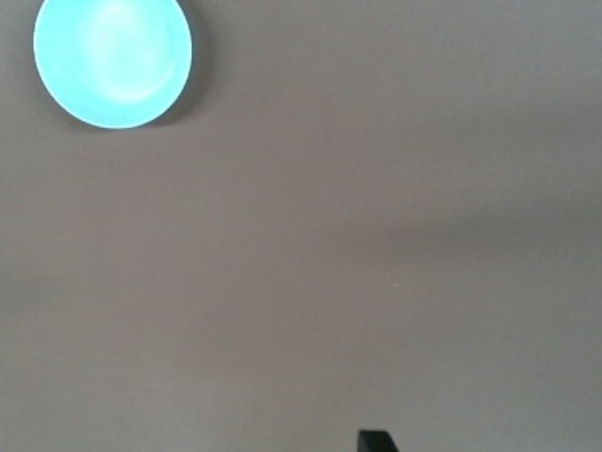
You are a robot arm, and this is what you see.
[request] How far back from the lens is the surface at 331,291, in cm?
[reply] Close to 58.2 centimeters.
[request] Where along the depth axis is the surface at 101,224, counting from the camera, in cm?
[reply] The surface at 101,224 sits about 53.9 centimeters away.
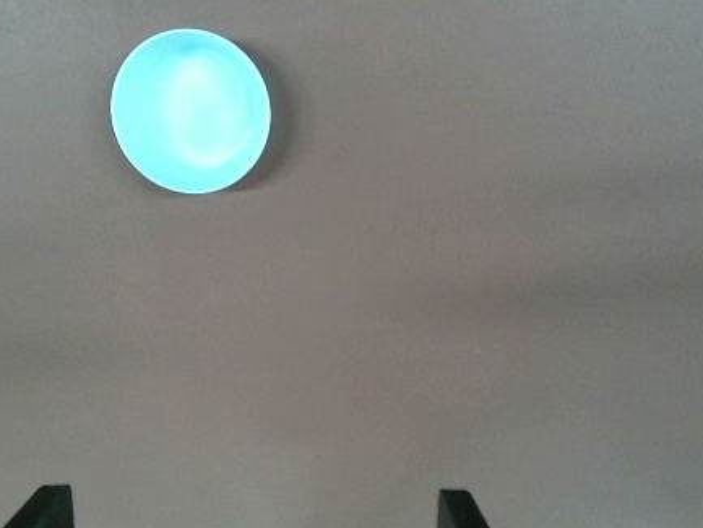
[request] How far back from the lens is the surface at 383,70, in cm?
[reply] Close to 50.1 centimeters.
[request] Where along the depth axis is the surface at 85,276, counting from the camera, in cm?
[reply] The surface at 85,276 sits about 54.1 centimeters away.
